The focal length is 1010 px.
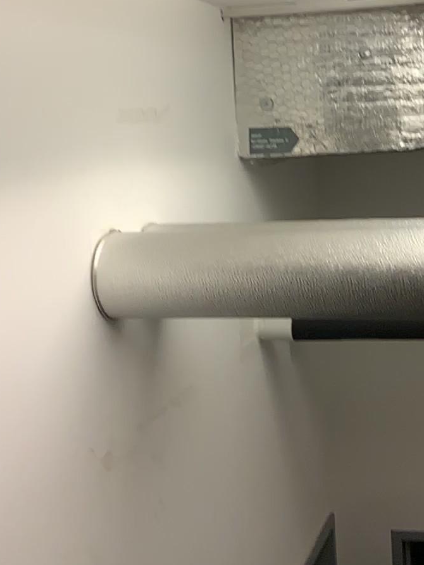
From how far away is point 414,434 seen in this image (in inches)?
125

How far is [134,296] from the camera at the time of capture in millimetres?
1634

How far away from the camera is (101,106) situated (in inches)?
66.9

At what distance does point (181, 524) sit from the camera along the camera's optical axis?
2050 mm

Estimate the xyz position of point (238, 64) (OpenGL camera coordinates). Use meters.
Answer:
(0.06, 0.51, -2.35)

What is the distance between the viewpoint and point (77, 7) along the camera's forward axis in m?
1.62

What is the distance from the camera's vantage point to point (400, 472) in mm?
3215

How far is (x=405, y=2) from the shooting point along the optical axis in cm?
207

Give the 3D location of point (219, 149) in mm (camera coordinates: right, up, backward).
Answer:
(17, 298, -2269)

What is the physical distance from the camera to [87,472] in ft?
5.42

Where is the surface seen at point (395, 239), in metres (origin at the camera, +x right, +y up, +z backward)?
(0.28, 0.06, -1.53)

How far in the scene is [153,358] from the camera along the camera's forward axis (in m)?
1.91
